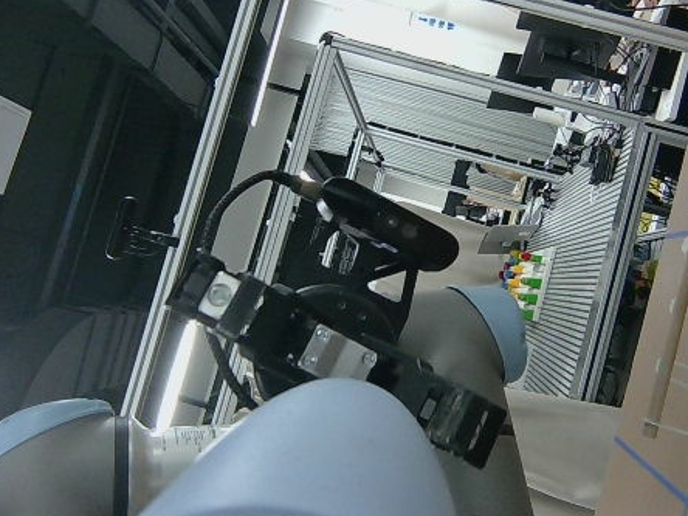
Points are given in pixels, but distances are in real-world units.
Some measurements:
dist point x=584, y=281 to point x=417, y=451	2.061m
point x=417, y=451 z-depth	0.161m
further back: point x=643, y=450 or point x=584, y=281	Point x=584, y=281
point x=496, y=377 z distance from camera	0.508m
point x=676, y=327 vs point x=337, y=391 closest	Point x=337, y=391
point x=660, y=120 camera depth	1.982m
